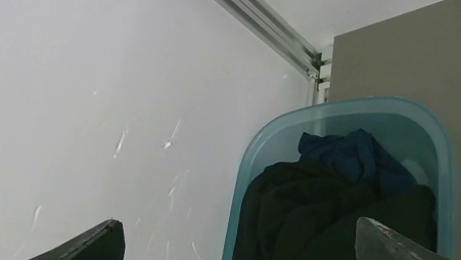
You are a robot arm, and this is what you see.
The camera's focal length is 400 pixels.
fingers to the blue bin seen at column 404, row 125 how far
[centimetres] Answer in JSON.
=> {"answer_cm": 31.2}
